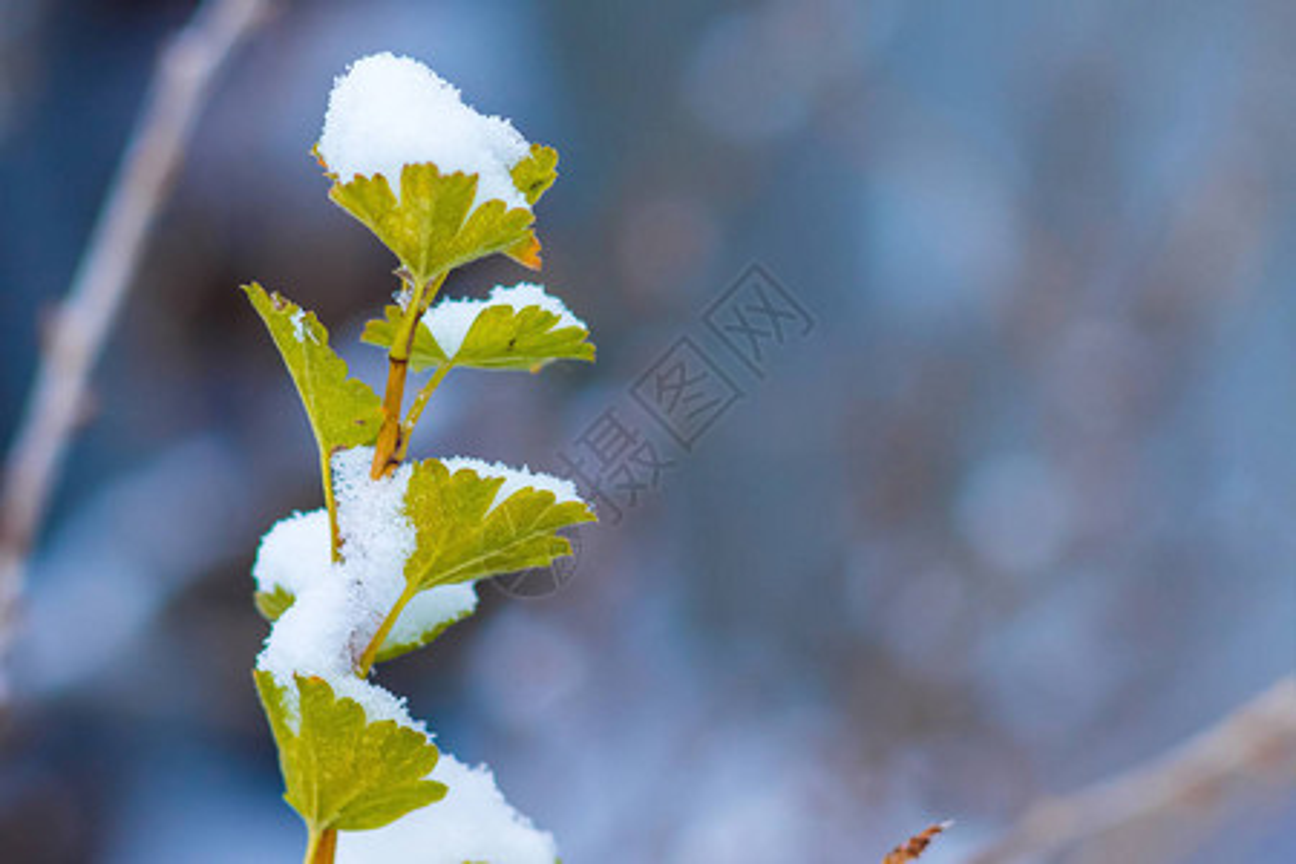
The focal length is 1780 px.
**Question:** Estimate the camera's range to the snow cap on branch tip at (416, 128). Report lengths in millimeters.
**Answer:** 184 millimeters

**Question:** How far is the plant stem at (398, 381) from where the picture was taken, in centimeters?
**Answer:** 18.3 centimeters

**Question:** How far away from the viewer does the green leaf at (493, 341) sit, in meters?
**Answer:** 0.196 meters

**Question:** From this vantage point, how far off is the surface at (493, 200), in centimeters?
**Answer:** 18.2 centimeters

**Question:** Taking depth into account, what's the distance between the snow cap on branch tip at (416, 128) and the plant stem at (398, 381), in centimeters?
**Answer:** 2.6 centimeters

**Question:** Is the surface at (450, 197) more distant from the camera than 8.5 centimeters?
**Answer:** yes

